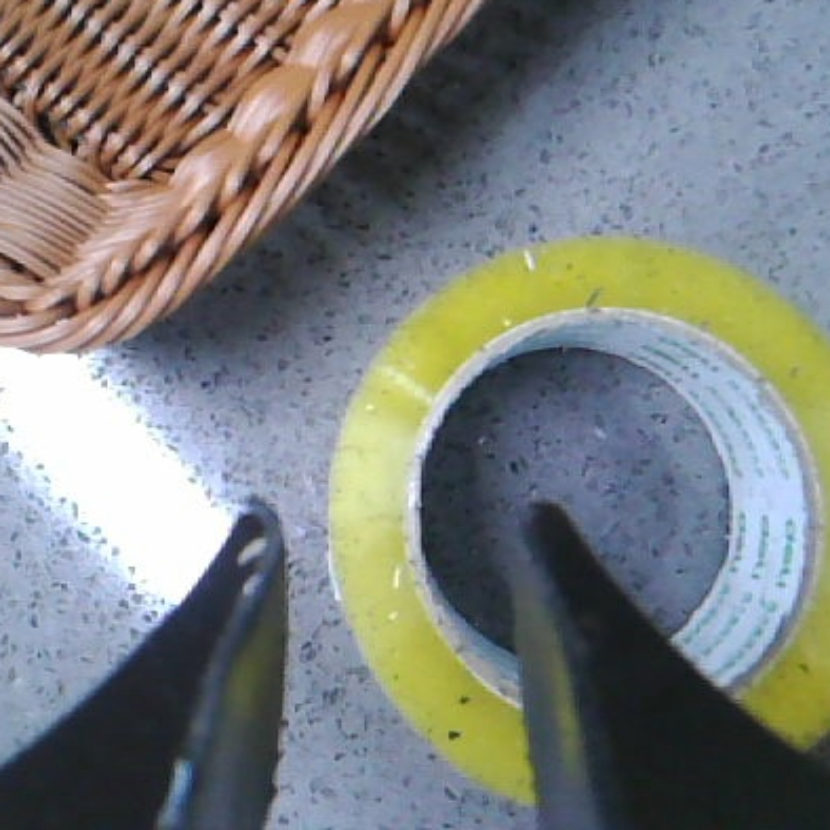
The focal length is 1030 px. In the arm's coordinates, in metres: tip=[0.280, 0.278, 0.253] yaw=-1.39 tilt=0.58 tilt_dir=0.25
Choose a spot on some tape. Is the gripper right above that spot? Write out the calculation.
Tape: pixel (786, 630)
Where the gripper would land: (413, 563)
Gap right in the image ≈ 0.070 m
Gap up in the image ≈ -0.015 m
Image right, in the arm's axes = (cos(yaw), sin(yaw)) = (cos(-1.39), sin(-1.39)) = (0.180, -0.984)
Image up, in the arm's axes = (-sin(yaw), cos(yaw)) = (0.984, 0.180)
Move = gap right × image right + gap up × image up = 0.070 × (0.180, -0.984) + (-0.015) × (0.984, 0.180) = (-0.002, -0.072) m
Goal = tip + move = (0.280, 0.278) + (-0.002, -0.072) = (0.278, 0.206) m
Distance to move = √((-0.002)² + (-0.072)²) = 0.072 m
Lined up (within 0.02 m)? 0.072 ≥ 0.02, so no
